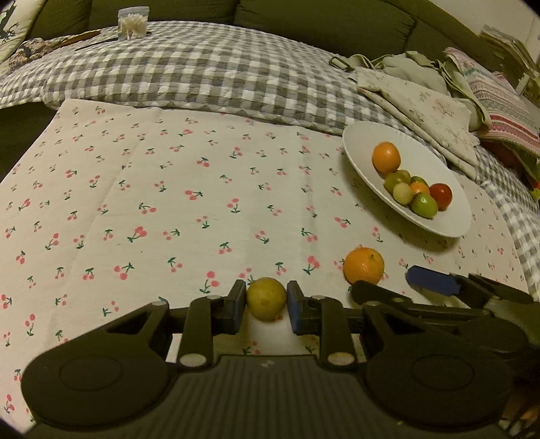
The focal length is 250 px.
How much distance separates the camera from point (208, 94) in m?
0.307

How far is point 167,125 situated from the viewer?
29.2 cm

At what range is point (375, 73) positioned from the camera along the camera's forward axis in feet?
1.539

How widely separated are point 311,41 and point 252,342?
2.668 ft

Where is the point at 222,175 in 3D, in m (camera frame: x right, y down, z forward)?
(-0.046, -0.054, 0.255)

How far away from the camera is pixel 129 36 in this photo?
35.5 centimetres

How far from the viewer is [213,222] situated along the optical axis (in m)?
0.218

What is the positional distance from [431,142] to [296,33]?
0.549 meters

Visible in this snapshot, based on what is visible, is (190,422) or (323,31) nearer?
(190,422)

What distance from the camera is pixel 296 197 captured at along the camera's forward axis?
0.252m

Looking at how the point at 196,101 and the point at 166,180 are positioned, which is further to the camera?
the point at 196,101

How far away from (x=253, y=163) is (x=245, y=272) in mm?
133

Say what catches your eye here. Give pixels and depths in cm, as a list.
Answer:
- yellow-green fruit (266, 298): 14.6 cm
- cream cherry-print cloth (169, 203): 22.0 cm
- grey checked quilt (202, 74): 30.4 cm

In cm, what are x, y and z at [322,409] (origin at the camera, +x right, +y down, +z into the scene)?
(1.2, 3.9, 4.3)

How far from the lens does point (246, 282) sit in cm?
18.9

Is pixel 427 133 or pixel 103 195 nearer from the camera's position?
pixel 103 195

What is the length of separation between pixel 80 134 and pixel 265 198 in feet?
0.883

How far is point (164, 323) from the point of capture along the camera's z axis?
0.274 feet
